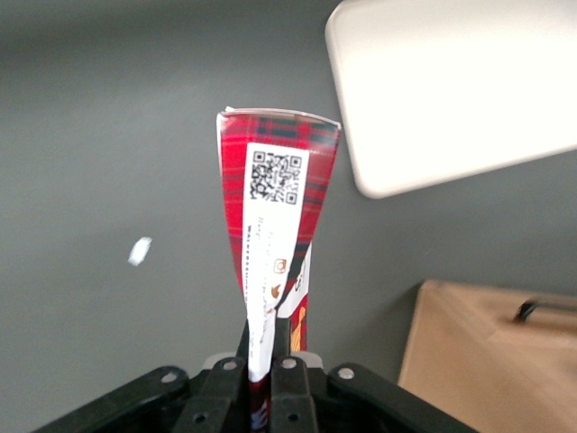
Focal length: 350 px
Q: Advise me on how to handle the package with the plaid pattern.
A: Hold it with a gentle but steady grip so that the packaging and whatever is inside don't get crushed.
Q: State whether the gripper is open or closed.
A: The gripper looks closed on the red plaid package, with its fingers brought together around it.
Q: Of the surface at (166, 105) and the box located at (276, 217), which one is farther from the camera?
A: surface at (166, 105)
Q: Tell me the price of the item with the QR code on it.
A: I can't tell its price from this photo.
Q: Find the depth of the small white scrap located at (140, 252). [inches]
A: 20.8
